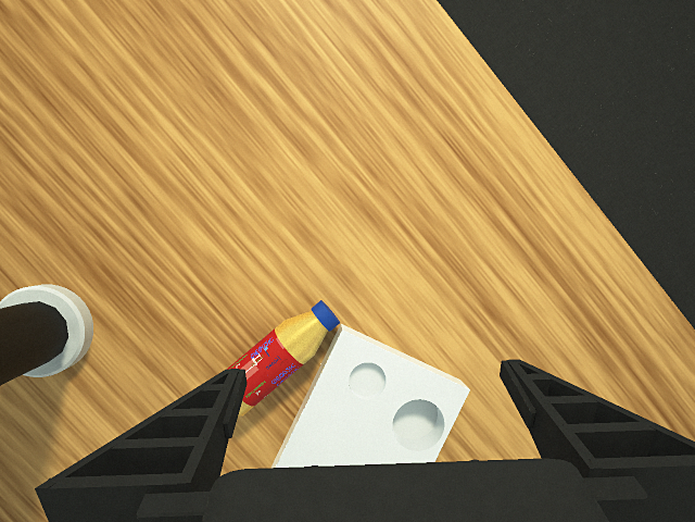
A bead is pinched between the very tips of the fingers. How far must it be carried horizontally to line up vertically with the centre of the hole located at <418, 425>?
16.4 centimeters

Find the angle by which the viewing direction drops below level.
85 deg

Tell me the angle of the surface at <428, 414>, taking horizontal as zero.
0 deg

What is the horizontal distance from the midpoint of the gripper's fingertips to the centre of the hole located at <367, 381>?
10.0 centimeters

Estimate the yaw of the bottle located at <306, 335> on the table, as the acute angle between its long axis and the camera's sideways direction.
40 deg

